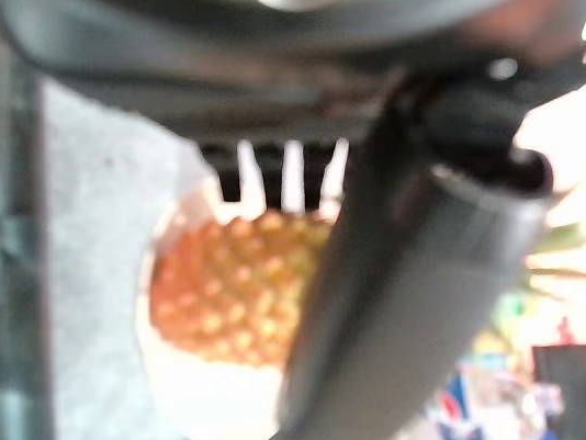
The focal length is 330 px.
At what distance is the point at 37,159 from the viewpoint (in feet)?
0.56

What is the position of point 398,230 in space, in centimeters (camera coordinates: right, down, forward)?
(1.6, 0.2, 4.9)

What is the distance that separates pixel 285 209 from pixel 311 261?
1.36 inches

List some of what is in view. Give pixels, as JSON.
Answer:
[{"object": "pineapple", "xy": [230, 288]}]

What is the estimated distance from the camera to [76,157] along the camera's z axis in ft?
0.62

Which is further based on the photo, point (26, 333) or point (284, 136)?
point (26, 333)

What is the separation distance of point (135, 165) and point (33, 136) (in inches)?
2.22

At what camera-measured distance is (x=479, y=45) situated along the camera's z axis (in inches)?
1.75

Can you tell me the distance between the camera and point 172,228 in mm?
205

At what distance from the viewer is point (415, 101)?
52 millimetres

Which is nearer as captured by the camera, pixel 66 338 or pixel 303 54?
pixel 303 54

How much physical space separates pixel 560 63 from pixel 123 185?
0.705 feet

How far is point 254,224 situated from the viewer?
16.9 centimetres

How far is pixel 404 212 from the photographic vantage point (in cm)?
4.8

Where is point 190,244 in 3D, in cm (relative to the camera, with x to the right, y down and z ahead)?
(-5.7, 1.4, 18.4)

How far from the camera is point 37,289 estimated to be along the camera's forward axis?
0.514ft

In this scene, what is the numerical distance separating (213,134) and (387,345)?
5.5cm

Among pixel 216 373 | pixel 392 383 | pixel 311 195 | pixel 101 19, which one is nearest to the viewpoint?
pixel 101 19
